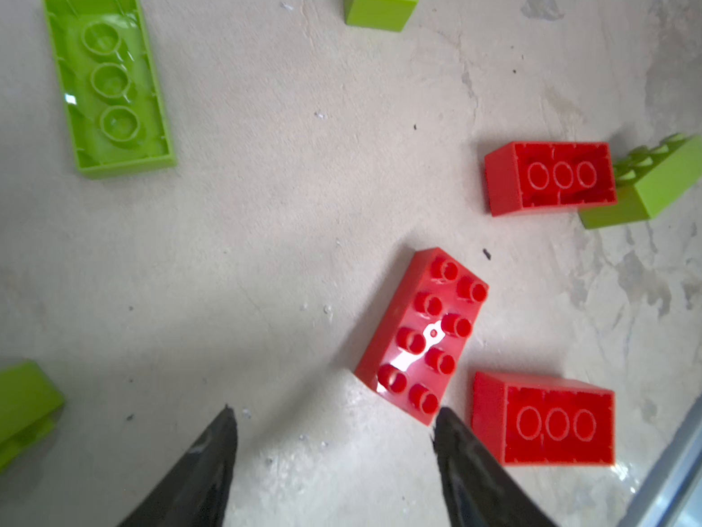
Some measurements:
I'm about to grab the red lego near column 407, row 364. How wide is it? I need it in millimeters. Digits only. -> 36
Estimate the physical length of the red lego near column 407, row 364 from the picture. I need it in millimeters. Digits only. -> 61
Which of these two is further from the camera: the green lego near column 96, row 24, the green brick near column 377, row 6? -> green brick
